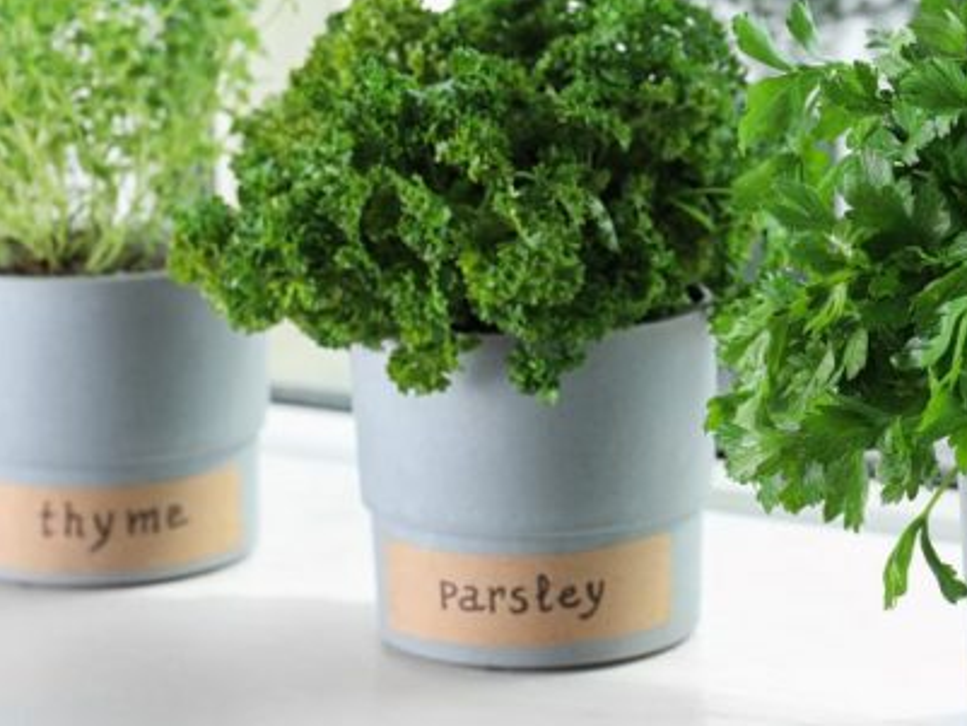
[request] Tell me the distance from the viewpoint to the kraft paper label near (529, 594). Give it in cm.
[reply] 118.2
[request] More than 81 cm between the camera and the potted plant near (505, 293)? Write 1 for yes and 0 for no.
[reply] 1
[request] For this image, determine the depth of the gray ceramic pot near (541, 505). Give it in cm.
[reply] 116.9
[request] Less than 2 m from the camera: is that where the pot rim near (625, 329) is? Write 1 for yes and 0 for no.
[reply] 1
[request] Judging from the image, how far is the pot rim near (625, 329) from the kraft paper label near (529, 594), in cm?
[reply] 10.1
